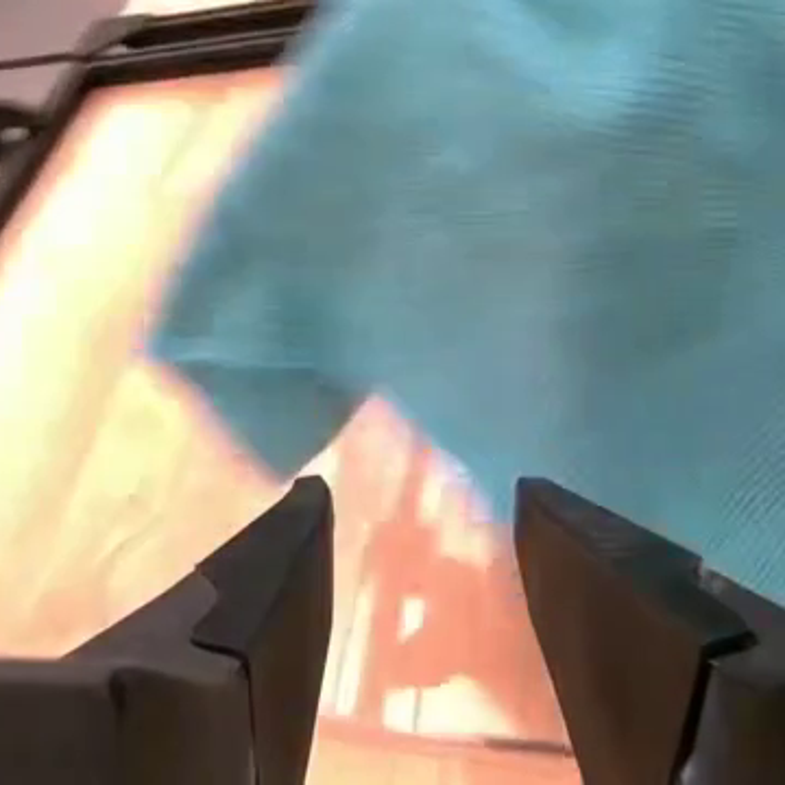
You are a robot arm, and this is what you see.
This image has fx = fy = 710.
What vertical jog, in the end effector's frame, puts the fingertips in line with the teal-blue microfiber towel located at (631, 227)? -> up by 4.0 cm
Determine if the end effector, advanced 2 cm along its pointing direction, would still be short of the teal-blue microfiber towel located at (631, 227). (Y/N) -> Y
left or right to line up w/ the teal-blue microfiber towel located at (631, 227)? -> right
